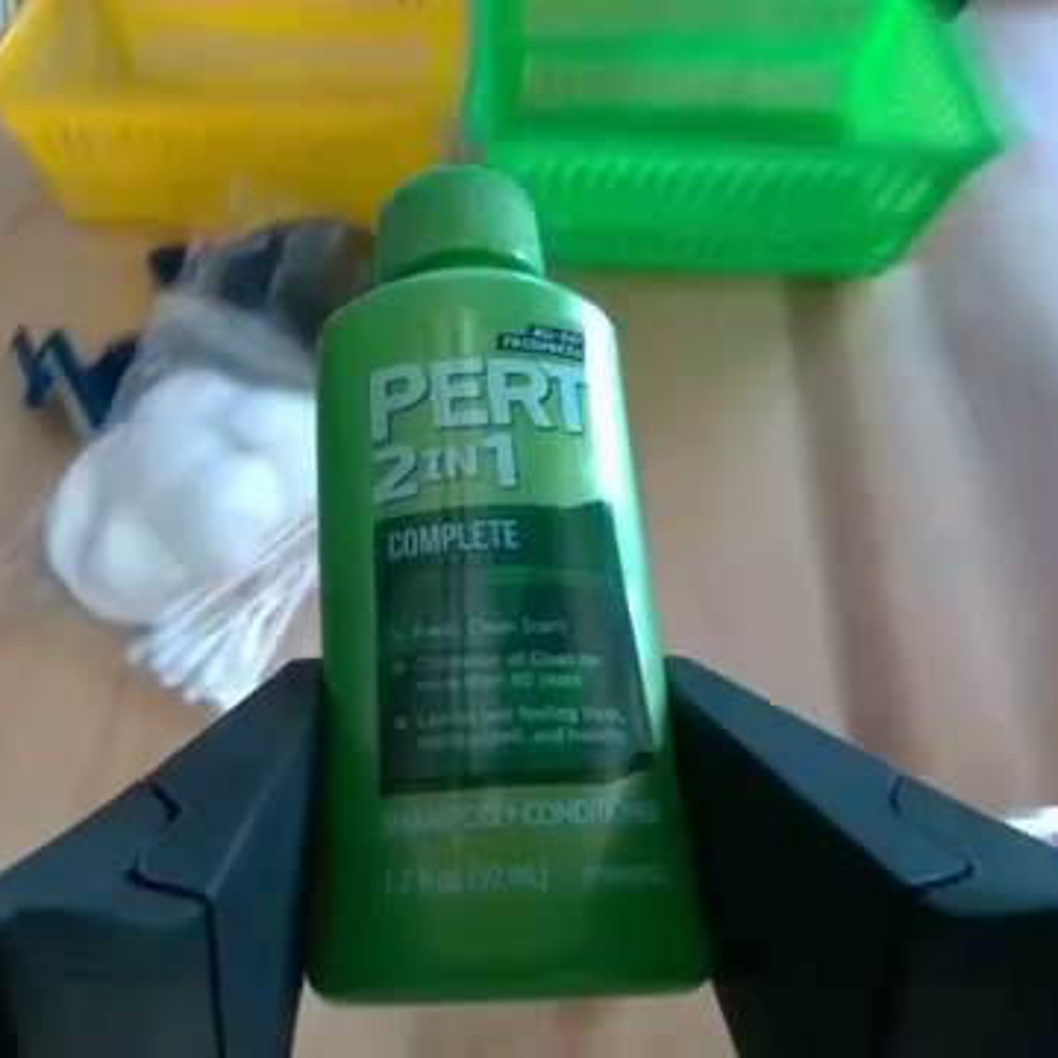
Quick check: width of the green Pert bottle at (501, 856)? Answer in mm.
33 mm
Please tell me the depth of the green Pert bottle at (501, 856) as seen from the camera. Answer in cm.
8.1 cm
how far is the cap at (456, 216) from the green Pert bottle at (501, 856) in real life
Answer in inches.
3.0 in
